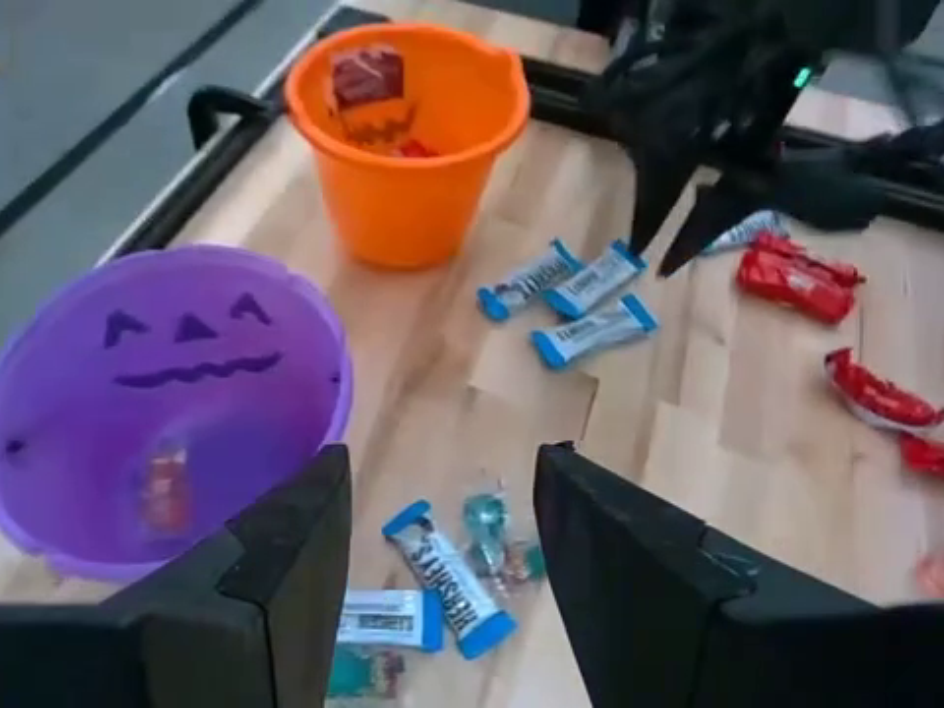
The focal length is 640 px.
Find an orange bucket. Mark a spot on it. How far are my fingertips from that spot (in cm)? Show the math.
Where the fingertips would meet: pixel (446, 471), depth: about 11.0 cm
Orange bucket: pixel (406, 91), depth: about 51.5 cm
Forward = object depth - fingertip depth = 51.5 - 11.0 = 40.5 cm
Right of the fingertips: about 0.5 cm
Down from the fingertips: about -23.7 cm
Total distance = sqrt(forward^2 + right^2 + down^2) = sqrt(40.5^2 + 0.5^2 + (-23.7)^2) = 46.9 cm
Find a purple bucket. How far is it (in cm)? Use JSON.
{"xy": [174, 370], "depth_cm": 41.0}
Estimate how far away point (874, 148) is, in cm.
54.9
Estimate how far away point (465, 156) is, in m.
0.398
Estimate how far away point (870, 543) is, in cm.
40.1
